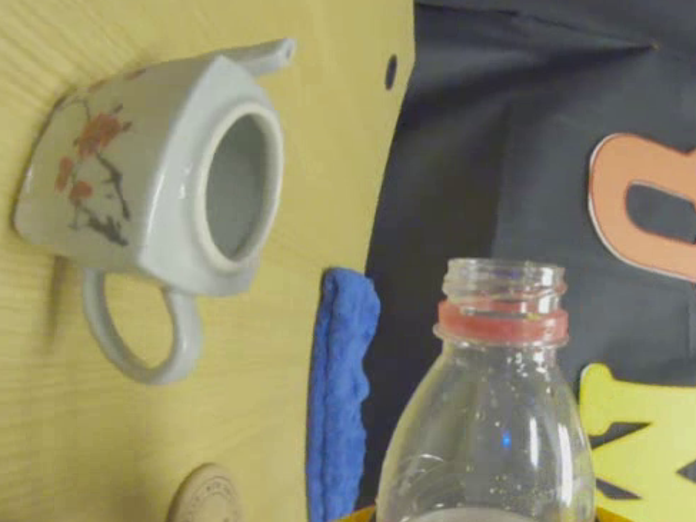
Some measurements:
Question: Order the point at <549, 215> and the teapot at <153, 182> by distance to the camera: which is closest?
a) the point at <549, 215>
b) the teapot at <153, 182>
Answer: b)

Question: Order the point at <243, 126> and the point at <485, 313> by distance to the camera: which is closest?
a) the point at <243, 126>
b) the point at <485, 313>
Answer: b)

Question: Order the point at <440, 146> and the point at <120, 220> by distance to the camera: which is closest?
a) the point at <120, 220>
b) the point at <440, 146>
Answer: a)

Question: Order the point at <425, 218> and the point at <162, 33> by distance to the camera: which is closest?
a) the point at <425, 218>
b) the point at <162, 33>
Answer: b)

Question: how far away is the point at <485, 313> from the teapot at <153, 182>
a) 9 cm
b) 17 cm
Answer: a)

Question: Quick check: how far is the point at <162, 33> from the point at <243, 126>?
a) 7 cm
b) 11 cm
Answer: b)

